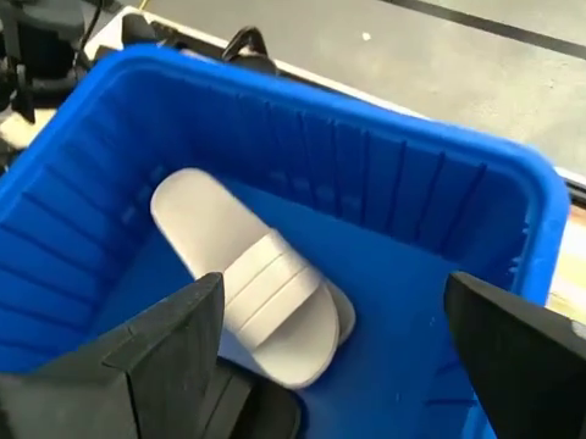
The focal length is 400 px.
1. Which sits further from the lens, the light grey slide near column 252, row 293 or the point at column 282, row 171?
point at column 282, row 171
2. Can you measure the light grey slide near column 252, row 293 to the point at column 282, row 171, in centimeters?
15
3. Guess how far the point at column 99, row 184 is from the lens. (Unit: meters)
0.40
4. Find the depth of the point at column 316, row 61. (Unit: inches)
59
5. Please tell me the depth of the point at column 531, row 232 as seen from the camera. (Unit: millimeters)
271
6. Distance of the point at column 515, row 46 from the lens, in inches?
56
